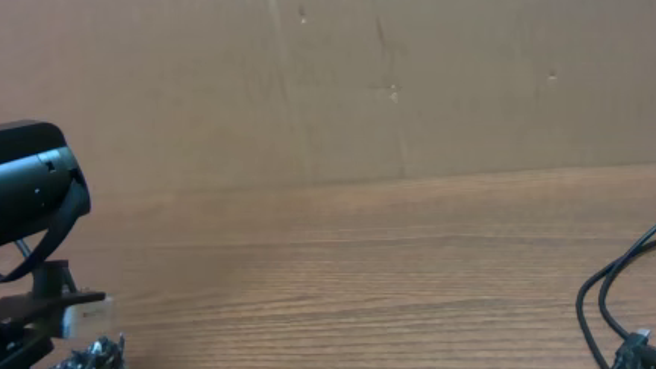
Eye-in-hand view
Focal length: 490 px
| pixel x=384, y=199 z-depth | 61 cm. |
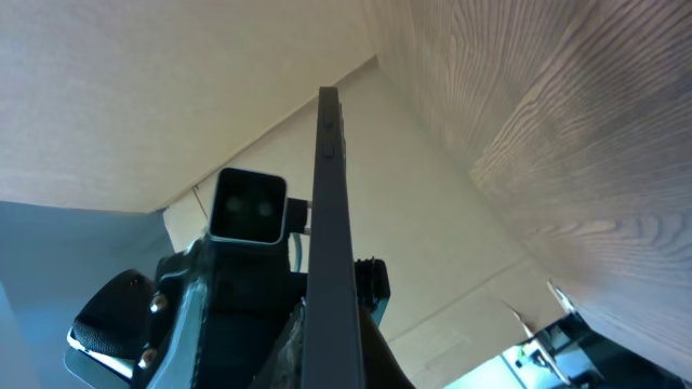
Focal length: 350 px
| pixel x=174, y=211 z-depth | 115 cm. |
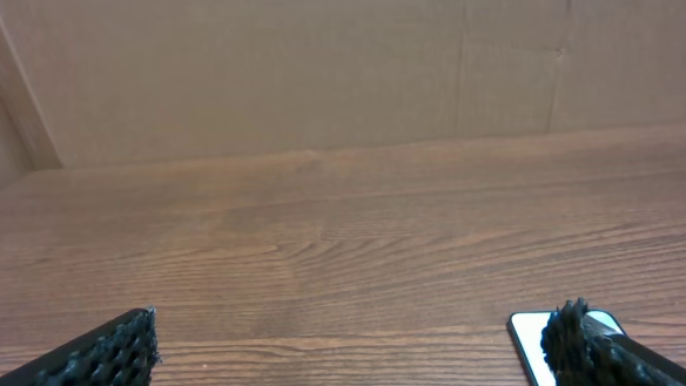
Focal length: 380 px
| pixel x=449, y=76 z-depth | 58 cm. |
